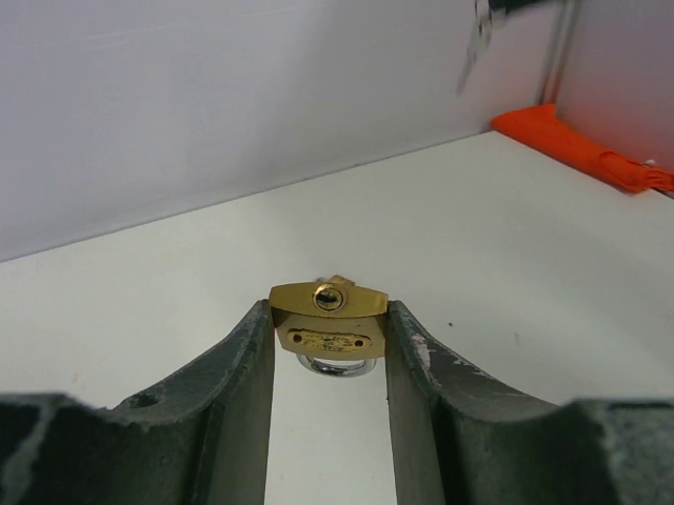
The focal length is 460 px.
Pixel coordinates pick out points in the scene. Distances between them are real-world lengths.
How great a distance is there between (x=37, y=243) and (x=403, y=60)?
1.942 ft

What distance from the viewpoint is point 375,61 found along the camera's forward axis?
0.684 m

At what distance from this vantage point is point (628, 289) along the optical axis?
1.636 feet

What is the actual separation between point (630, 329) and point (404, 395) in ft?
1.503

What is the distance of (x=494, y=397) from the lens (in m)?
0.076

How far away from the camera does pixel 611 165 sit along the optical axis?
67.0 centimetres

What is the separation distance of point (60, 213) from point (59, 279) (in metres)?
0.107

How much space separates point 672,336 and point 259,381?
495mm

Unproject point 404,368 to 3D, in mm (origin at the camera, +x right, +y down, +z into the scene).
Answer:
(15, 25, 98)

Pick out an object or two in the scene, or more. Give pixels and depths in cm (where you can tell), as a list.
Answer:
- brass padlock (328, 317): 13.5 cm
- silver key (476, 42)

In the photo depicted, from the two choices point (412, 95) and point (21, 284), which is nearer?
point (21, 284)

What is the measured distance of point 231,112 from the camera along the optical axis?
633 millimetres

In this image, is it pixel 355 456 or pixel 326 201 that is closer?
pixel 355 456

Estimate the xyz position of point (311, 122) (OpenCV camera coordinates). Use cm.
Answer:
(-3.9, -19.8, 69.5)

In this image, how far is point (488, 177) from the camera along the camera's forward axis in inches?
27.58

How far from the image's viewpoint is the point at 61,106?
541mm

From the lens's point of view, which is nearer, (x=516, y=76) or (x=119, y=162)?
(x=119, y=162)

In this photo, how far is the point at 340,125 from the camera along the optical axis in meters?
0.720
